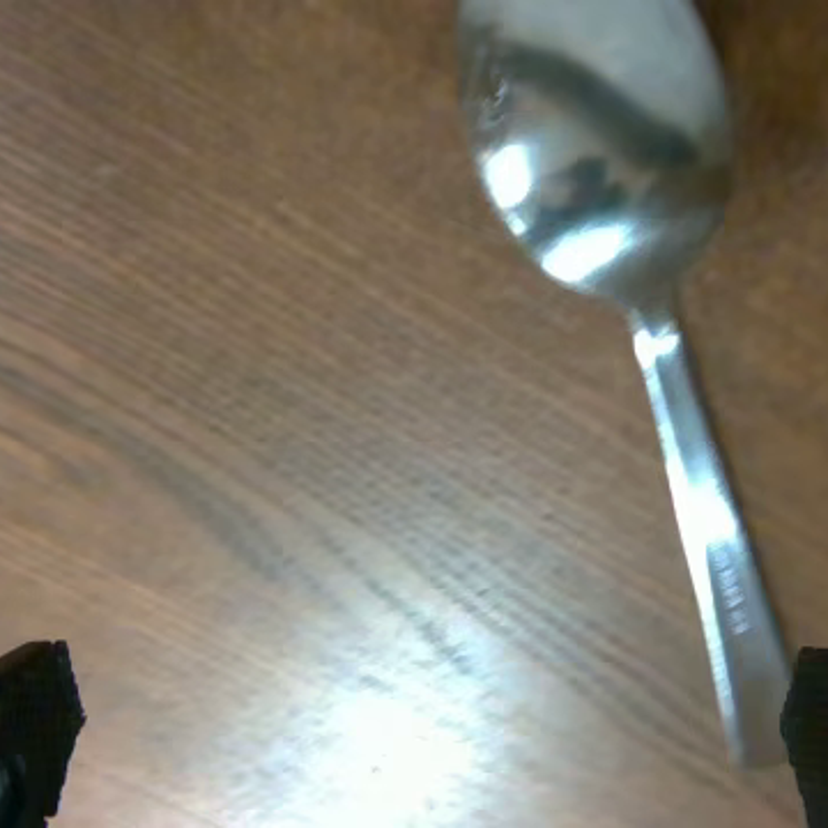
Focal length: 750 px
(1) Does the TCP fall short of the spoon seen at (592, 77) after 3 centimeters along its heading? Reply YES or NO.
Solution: YES
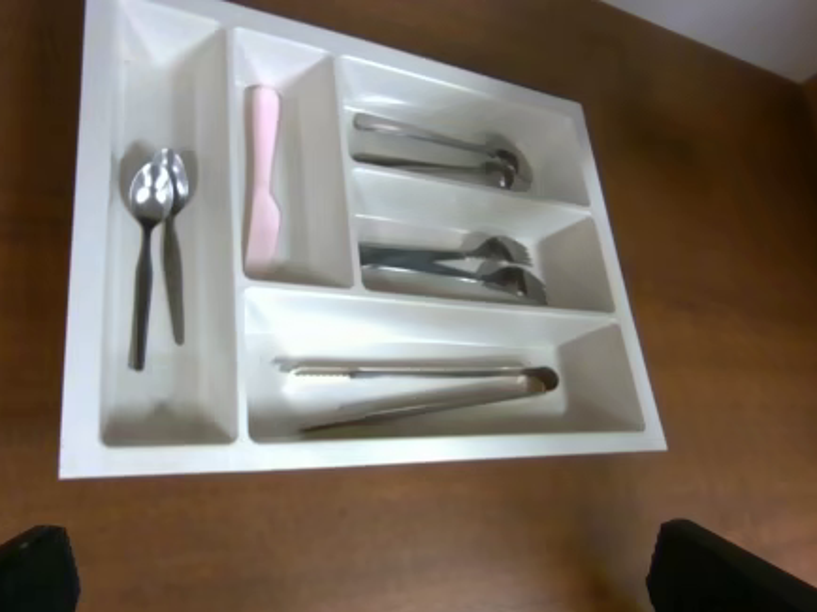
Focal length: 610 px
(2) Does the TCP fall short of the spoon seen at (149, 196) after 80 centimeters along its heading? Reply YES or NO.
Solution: NO
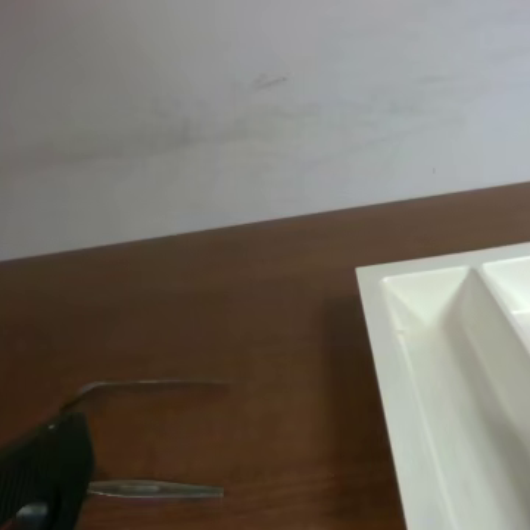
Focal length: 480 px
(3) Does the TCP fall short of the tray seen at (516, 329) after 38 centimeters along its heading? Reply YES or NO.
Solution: NO
